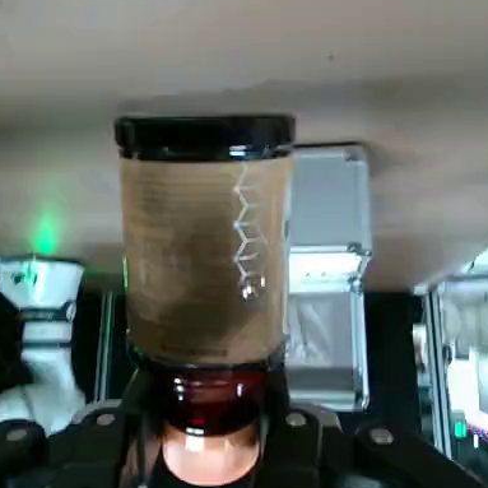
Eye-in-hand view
Estimate the camera's range to the iodophor seen at x=201, y=249. Use cm. No need to be exact. Just the number.
11

Give me the width of the iodophor seen at x=201, y=249, please. Use cm. No need to be exact. Just the number.
4

